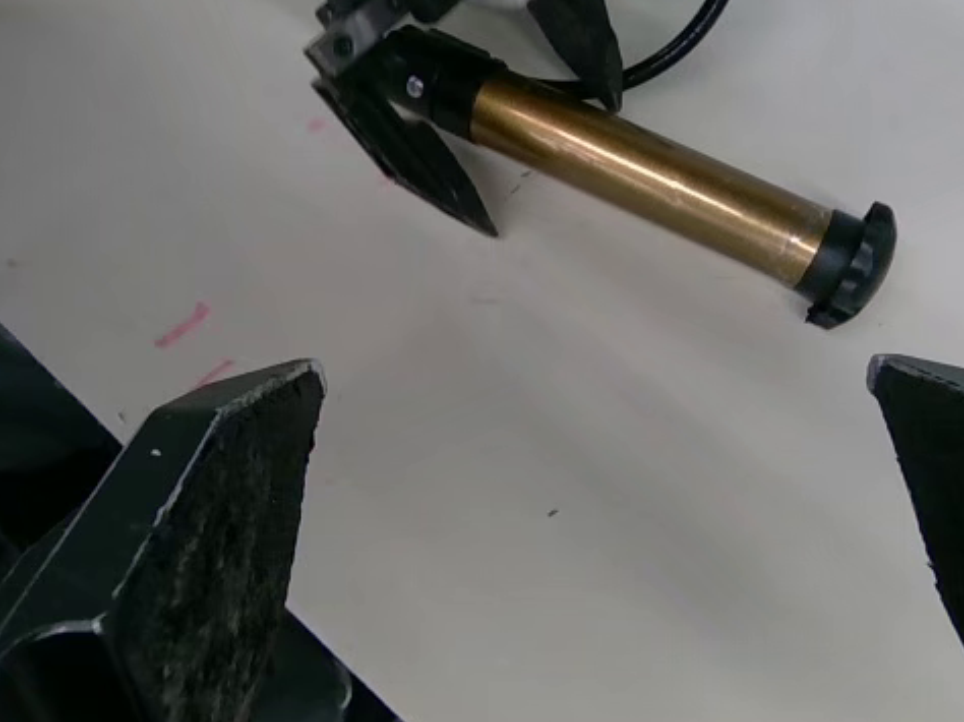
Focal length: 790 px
Prompt: What width must the gripper clear to close on the black fitting near [842, 277] in centimeters? A rough figure will do. Digits only.
Response: 2

Prompt: Find the distance between the black fitting near [842, 277] and the camera. In centimeters, please. A rough figure will do. Digits only.
Response: 26

Prompt: Report the longest visible dimension of the black fitting near [842, 277]. In centimeters, please. A rough figure will do. Digits only.
Response: 5

